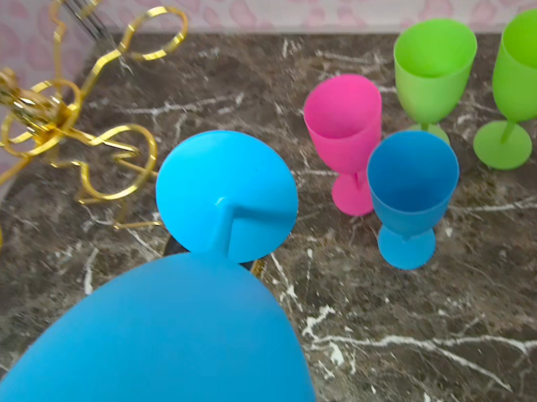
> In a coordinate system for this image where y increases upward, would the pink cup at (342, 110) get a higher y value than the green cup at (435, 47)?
no
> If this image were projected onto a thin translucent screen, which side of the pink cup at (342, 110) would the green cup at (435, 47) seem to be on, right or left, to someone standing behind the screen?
left
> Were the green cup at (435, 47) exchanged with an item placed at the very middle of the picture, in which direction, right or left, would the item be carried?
right
